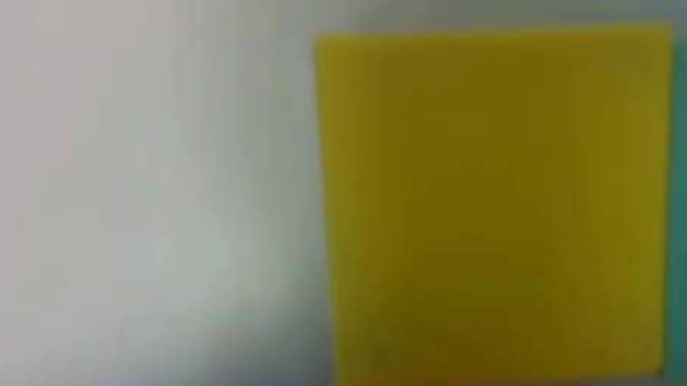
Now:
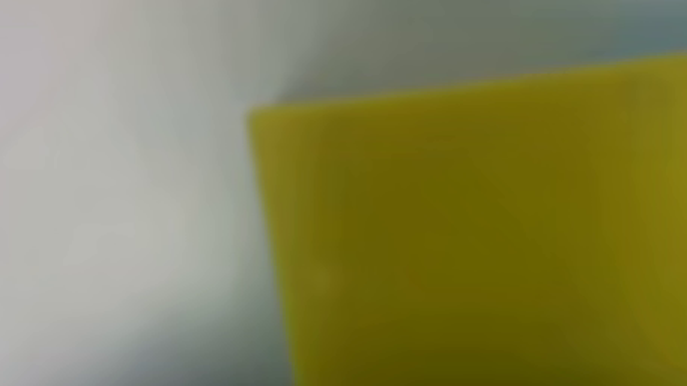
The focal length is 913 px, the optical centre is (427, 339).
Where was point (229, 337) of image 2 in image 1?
[289, 304]
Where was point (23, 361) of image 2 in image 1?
[122, 329]
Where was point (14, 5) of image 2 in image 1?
[112, 36]
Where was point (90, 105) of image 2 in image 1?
[174, 115]
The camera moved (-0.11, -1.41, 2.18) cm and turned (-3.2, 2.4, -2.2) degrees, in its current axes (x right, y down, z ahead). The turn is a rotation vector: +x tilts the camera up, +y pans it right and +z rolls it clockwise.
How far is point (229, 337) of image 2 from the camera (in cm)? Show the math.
In image 1: (289, 304)
Lens distortion: small
Corrected for the turn = (289, 304) rotated by (3.2, -2.4, 2.2) degrees = (251, 246)
Shift in y = 246 - 337 = -91 px
Pixels from centre = 246 - 339 = -93 px
Depth = (focal length × move down - pixels from centre × move ahead) / shift = (913 × (-1.41) - (-93) × 2.18) / (-91) = (-1287.33 - (-202.74)) / (-91) = -1084.59 / (-91) = 11.9 cm
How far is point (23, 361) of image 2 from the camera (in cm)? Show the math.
In image 1: (122, 329)
Lens distortion: small
Corrected for the turn = (122, 329) rotated by (3.2, -2.4, 2.2) degrees = (80, 265)
Shift in y = 265 - 361 = -96 px
Pixels from centre = 265 - 339 = -74 px
Depth = (focal length × move down - pixels from centre × move ahead) / shift = (913 × (-1.41) - (-74) × 2.18) / (-96) = (-1287.33 - (-161.32)) / (-96) = -1126.01 / (-96) = 11.7 cm
